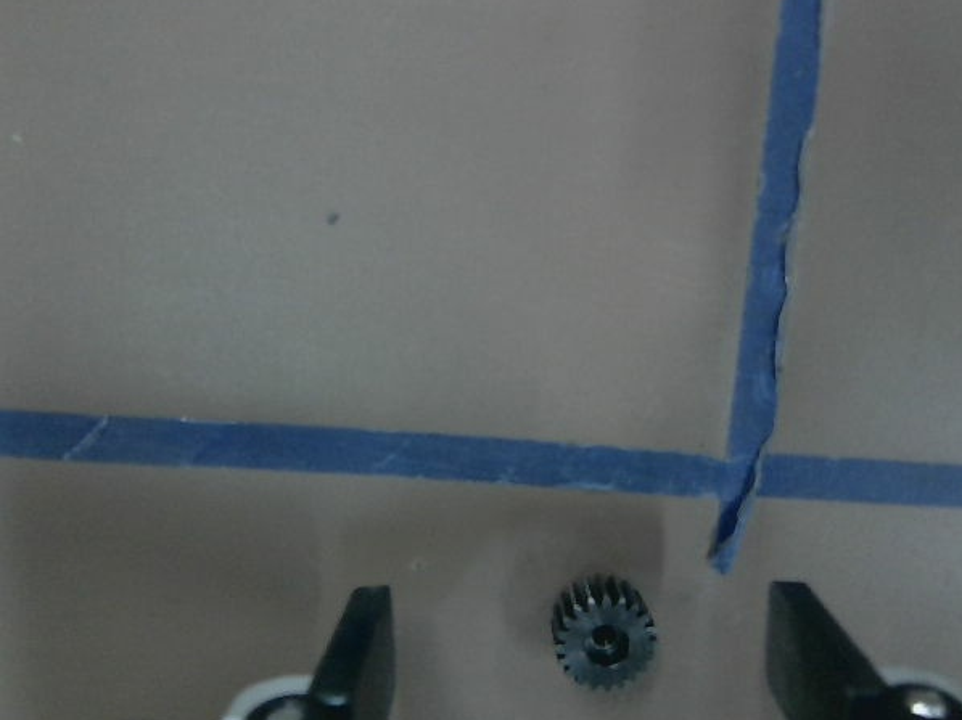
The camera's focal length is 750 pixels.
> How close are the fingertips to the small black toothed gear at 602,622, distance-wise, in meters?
0.006
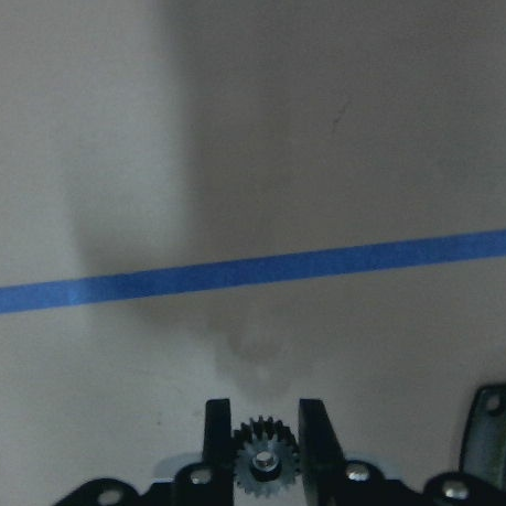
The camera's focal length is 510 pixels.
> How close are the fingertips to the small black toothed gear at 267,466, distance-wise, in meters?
0.010
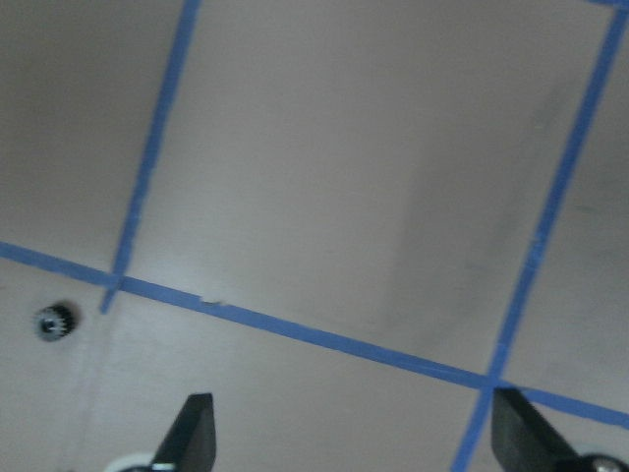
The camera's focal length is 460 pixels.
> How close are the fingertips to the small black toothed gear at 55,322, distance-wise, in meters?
0.237
